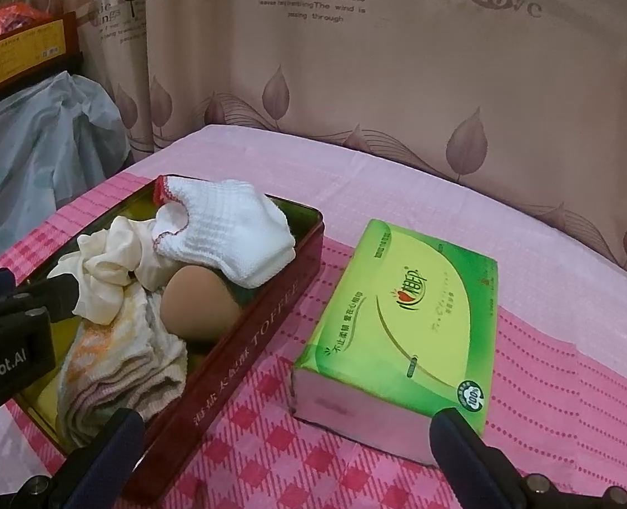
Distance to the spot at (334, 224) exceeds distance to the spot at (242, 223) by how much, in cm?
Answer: ~16.1cm
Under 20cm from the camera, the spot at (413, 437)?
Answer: yes
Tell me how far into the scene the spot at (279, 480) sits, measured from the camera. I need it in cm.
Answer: ~15.5cm
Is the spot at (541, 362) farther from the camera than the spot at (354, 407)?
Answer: yes
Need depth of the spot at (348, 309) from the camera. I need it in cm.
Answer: ~17.1cm
